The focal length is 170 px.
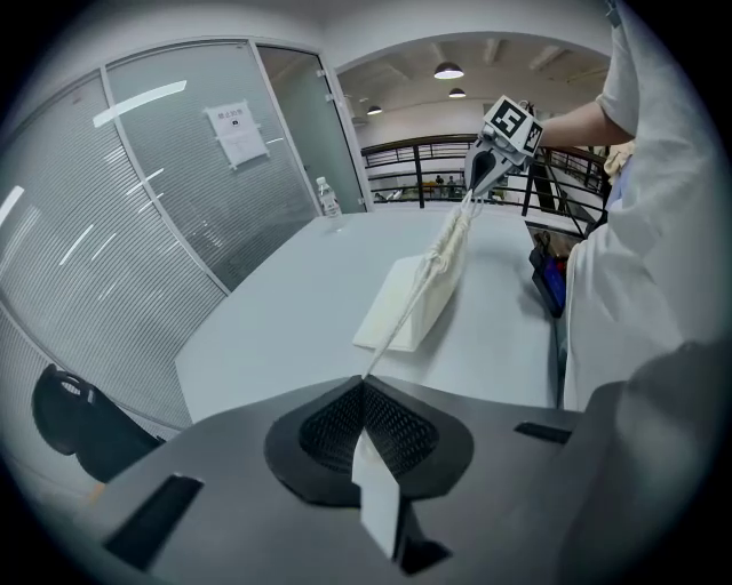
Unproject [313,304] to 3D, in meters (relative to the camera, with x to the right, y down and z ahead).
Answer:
(-0.133, 0.034, 0.442)

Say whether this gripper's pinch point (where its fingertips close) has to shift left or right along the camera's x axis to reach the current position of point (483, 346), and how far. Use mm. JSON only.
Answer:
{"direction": "right", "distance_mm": 200}

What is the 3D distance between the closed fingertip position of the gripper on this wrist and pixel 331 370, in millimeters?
230

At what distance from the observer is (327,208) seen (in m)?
0.657

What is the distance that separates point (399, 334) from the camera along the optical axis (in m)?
0.305

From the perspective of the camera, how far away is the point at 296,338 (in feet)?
1.247

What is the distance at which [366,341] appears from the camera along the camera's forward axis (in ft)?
1.049

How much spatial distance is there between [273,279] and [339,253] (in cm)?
26.5

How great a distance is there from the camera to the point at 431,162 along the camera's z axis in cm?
272.2

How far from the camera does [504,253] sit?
15.30 inches

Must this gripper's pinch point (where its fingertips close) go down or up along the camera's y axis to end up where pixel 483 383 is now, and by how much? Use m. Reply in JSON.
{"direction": "down", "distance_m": 0.091}

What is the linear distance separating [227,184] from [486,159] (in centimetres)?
137.7

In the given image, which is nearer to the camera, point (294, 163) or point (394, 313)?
point (394, 313)

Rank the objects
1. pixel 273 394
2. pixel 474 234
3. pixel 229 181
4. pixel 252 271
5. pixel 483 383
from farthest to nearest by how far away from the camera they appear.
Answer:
pixel 252 271, pixel 229 181, pixel 474 234, pixel 273 394, pixel 483 383

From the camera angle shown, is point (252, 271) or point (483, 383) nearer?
point (483, 383)

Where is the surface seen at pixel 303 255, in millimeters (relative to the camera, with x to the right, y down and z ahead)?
(-242, -146, 659)

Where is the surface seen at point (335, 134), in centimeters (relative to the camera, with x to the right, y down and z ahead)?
(-34.4, -189.7, 162.5)

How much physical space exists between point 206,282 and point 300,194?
105.6cm

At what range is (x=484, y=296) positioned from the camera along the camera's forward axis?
1.066 ft

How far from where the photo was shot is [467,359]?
10.05 inches

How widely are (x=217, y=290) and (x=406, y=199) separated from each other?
2633 mm

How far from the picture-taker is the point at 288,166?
3.935ft

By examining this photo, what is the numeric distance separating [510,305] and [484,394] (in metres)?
0.193

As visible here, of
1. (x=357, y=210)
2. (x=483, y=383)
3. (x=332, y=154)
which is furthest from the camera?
(x=357, y=210)

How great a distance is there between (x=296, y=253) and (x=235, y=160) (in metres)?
0.949

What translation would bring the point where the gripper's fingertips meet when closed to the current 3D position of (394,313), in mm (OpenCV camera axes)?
(53, -8, 239)

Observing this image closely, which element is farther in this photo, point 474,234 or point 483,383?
point 474,234
